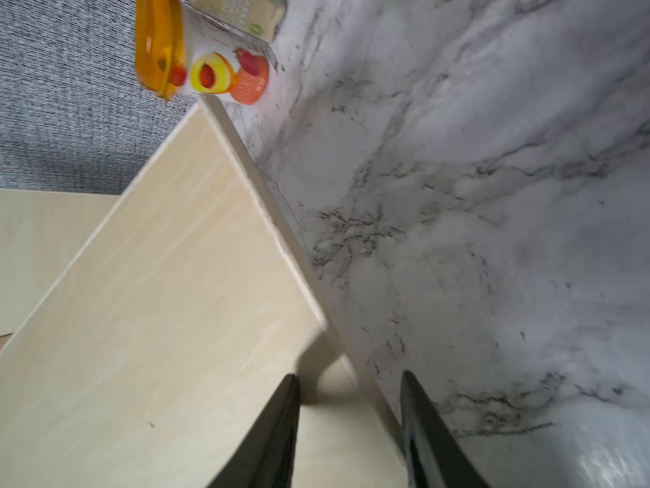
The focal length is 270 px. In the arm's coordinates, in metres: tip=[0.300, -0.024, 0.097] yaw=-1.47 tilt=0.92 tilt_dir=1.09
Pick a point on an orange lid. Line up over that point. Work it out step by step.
Orange lid: pixel (155, 56)
Spot straight below the gripper: (349, 392)
Offset right in the image ≈ -0.235 m
Offset up in the image ≈ 0.200 m
Image right, in the arm's axes = (cos(yaw), sin(yaw)) = (cos(-1.47), sin(-1.47)) = (0.101, -0.995)
Image up, in the arm's axes = (-sin(yaw), cos(yaw)) = (0.995, 0.101)
Move = offset right × image right + offset up × image up = -0.235 × (0.101, -0.995) + 0.200 × (0.995, 0.101) = (0.175, 0.254) m
Target = tip + move = (0.300, -0.024) + (0.175, 0.254) = (0.475, 0.230) m
Length of the move = √(0.175² + 0.254²) = 0.308 m
Lined up already (within 0.02 m)? 0.308 ≥ 0.02, so no
